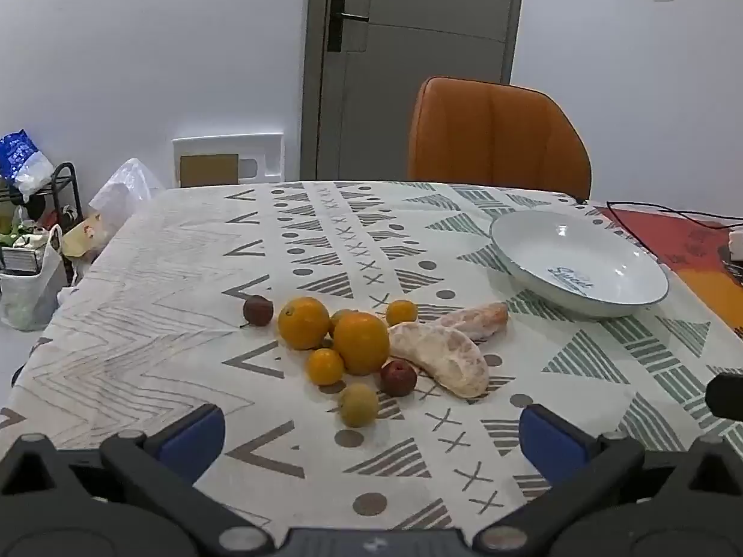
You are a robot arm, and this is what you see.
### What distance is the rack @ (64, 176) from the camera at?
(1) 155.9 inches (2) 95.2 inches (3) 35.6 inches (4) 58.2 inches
(4)

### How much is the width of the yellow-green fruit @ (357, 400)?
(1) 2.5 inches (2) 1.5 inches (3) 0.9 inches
(3)

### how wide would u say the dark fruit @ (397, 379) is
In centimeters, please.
2.4 centimeters

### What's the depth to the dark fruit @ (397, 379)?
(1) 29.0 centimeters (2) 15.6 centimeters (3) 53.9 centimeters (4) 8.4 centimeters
(1)

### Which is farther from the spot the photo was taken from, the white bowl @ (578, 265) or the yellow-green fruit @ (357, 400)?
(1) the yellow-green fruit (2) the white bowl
(2)

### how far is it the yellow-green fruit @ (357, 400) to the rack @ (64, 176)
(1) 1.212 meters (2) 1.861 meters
(2)

